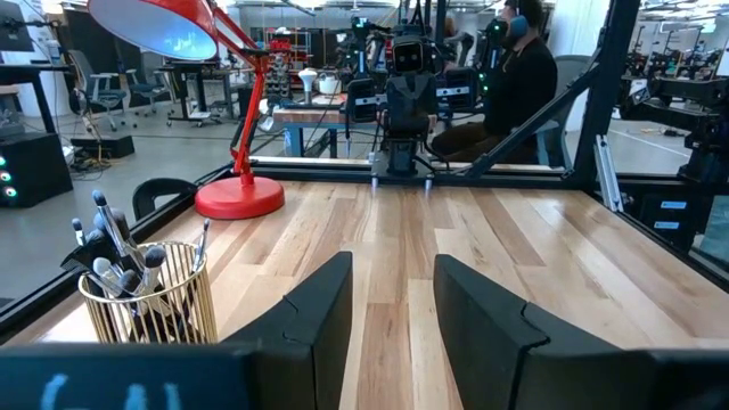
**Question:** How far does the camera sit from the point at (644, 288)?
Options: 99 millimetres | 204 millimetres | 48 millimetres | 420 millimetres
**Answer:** 420 millimetres

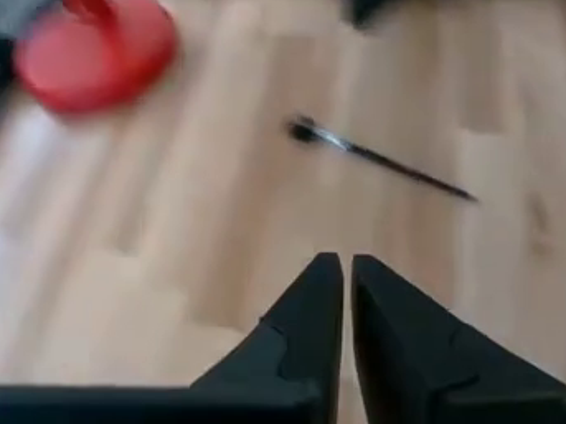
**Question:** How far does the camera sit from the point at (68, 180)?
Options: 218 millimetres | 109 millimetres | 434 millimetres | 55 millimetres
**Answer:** 434 millimetres

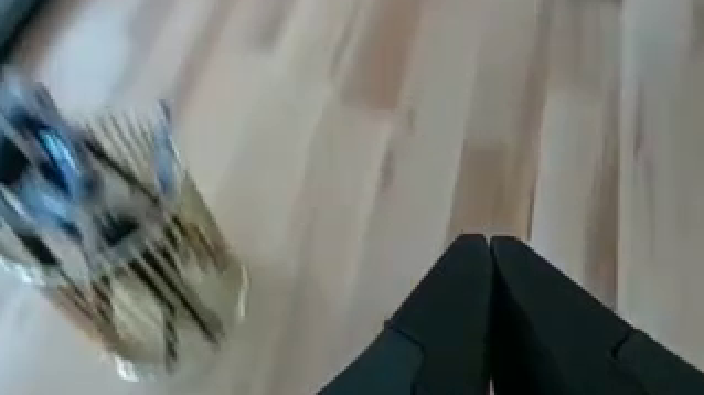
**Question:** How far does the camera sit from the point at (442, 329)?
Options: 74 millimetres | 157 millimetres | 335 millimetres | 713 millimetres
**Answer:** 74 millimetres

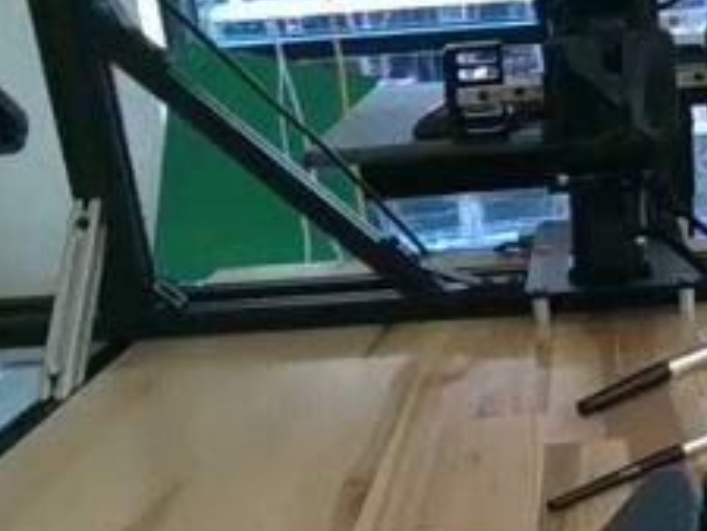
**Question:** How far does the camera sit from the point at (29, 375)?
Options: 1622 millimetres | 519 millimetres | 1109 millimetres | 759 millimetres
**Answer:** 759 millimetres

